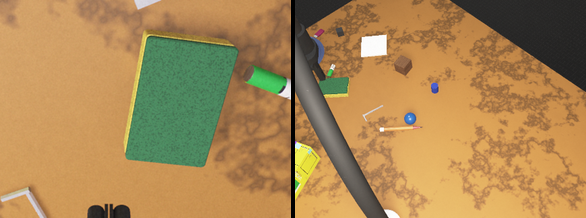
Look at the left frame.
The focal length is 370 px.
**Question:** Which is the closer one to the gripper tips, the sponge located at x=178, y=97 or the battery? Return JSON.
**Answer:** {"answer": "sponge"}

